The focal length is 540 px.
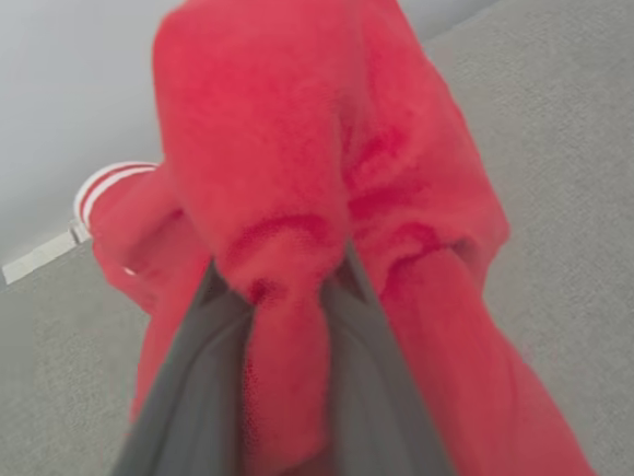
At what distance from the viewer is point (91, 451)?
33.1 centimetres

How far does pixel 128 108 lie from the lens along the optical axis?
1.672 feet

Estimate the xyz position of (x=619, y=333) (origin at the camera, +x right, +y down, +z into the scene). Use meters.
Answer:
(0.188, 0.059, 0.340)

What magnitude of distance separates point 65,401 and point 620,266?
36.9cm

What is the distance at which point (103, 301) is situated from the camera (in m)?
0.373

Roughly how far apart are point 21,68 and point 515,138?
0.394 meters

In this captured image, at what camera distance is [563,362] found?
0.335 m

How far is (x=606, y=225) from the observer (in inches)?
14.49

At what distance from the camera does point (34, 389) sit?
0.350m

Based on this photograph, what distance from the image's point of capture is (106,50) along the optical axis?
44.2 centimetres

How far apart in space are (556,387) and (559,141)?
0.587 feet

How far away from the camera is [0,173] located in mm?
493

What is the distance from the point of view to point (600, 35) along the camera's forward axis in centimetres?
44.1

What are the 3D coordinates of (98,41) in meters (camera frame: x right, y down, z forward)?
(-0.183, -0.165, 0.430)

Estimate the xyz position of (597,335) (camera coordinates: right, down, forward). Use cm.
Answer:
(17.4, 6.0, 34.0)
